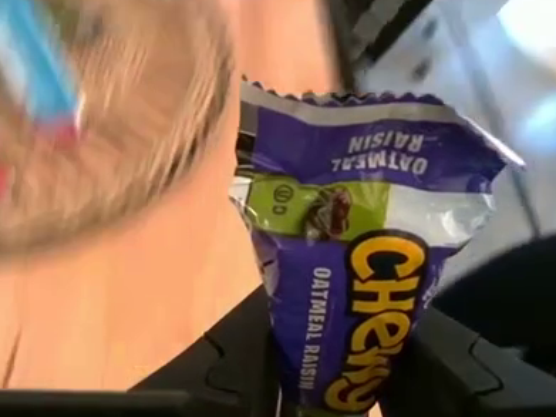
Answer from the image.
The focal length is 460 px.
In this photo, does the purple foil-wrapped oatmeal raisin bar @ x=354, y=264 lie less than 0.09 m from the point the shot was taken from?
Yes
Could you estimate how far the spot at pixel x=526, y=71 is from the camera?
2.668 m
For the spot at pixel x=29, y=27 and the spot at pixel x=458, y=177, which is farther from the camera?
The spot at pixel x=29, y=27
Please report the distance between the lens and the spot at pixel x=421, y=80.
2.049 m
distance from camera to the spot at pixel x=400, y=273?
0.066 m
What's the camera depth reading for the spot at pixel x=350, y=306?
0.068 m
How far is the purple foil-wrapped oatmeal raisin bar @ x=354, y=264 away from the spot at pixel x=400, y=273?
0.007 m
